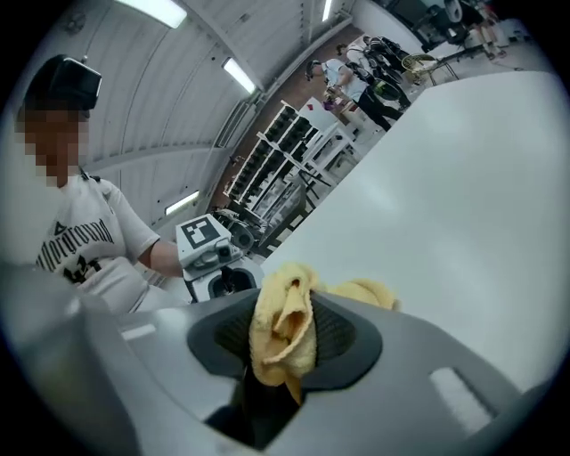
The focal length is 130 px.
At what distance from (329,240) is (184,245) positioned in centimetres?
23.0

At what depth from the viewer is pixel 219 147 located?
302.8cm

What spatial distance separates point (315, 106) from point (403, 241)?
11.853ft

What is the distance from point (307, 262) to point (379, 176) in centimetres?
20.0

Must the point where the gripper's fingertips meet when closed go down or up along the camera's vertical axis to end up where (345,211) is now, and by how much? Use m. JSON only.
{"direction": "up", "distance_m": 0.074}

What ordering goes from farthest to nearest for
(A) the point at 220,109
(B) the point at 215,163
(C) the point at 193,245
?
(B) the point at 215,163, (A) the point at 220,109, (C) the point at 193,245

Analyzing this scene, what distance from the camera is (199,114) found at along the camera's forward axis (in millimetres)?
1820

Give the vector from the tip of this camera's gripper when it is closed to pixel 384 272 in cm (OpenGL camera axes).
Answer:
(10.1, 0.4, -0.3)

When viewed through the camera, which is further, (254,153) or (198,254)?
(254,153)

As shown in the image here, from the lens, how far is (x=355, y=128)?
2.851m

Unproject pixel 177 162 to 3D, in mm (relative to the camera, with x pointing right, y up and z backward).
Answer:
(-2363, 1291, -2215)

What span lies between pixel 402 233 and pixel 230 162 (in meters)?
4.370

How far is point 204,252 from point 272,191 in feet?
11.997

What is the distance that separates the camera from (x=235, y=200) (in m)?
3.896

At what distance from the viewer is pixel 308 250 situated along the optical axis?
10.32 inches

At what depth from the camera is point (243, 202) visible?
154.33 inches

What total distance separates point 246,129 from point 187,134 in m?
1.662

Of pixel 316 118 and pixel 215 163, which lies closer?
pixel 316 118

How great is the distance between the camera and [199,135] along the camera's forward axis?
7.473 feet

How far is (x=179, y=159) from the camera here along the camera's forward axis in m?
2.211

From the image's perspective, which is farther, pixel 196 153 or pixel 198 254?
pixel 196 153

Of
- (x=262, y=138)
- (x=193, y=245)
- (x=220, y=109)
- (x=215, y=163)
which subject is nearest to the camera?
(x=193, y=245)

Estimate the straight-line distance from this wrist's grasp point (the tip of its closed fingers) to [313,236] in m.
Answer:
0.187

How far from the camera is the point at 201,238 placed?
17.9cm

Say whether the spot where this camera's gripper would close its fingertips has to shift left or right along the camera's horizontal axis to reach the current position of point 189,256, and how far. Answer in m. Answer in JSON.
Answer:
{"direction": "left", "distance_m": 0.132}

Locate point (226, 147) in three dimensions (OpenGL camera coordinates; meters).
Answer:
(-1.646, 2.018, -3.094)

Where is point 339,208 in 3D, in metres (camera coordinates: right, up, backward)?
(0.102, 0.028, -0.254)
